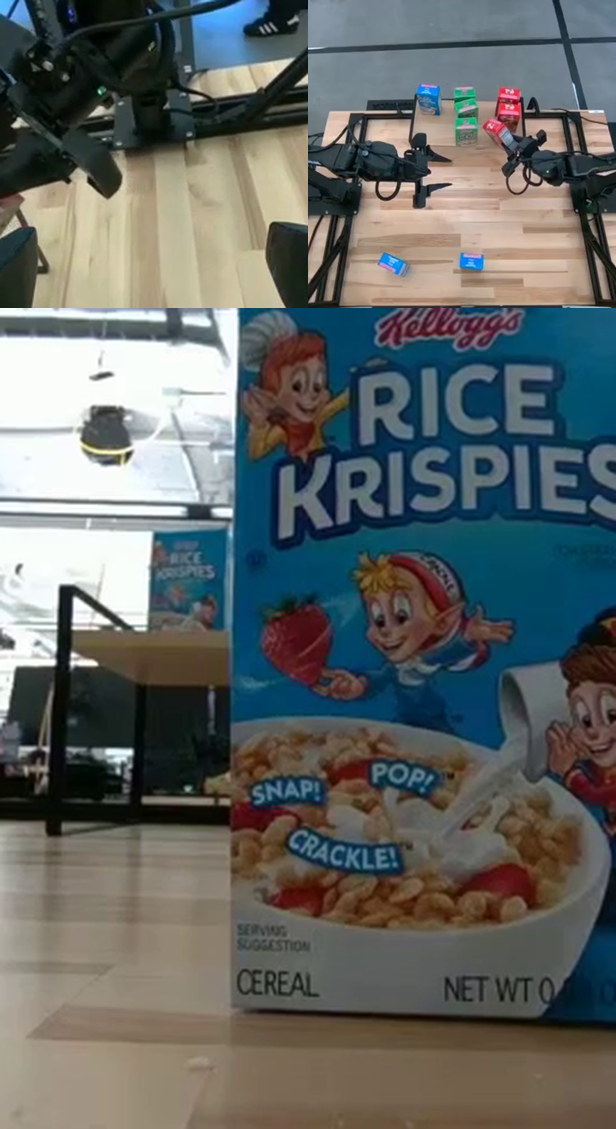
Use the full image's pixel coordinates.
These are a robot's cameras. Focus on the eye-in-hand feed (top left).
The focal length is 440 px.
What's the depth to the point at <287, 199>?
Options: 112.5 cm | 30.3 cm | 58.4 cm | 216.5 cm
58.4 cm
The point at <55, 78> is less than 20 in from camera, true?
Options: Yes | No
Yes
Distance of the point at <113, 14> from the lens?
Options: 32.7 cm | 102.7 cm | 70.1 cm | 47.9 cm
32.7 cm
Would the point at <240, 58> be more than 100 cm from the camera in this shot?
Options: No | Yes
Yes
